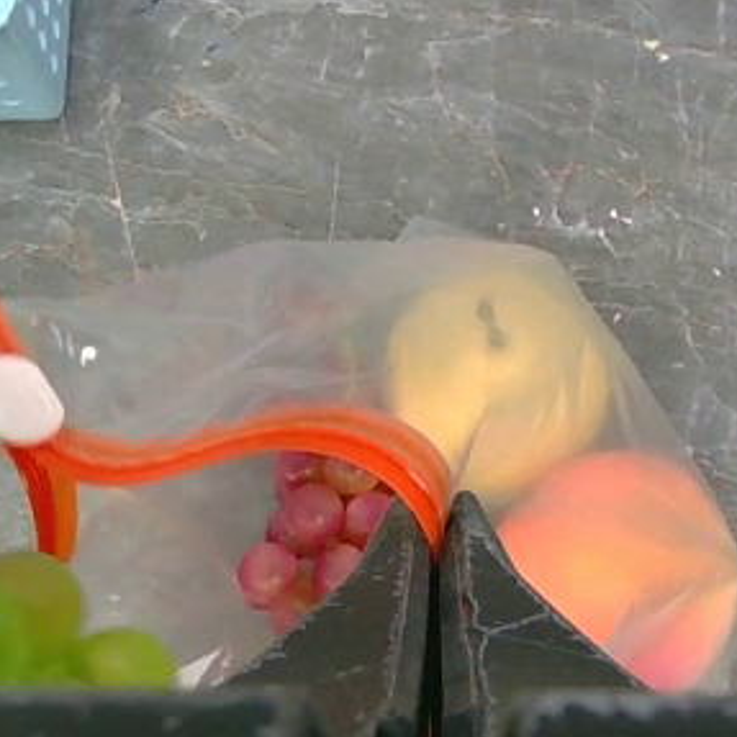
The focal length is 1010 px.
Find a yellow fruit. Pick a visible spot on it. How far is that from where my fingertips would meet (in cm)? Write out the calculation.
Where the fingertips would meet: pixel (436, 504), depth ≈ 14.9 cm
Yellow fruit: pixel (496, 355), depth ≈ 35.6 cm
Ahead = object depth − fingertip depth = 35.6 − 14.9 = 20.7 cm
Right of the fingertips ≈ 1.9 cm
Down from the fingertips ≈ -2.9 cm
Distance = √(ahead² + right² + down²) = √(20.7² + 1.9² + (-2.9)²) = 21.0 cm
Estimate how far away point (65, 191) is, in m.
0.392
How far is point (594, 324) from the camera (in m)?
0.391
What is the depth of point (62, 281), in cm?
38.4
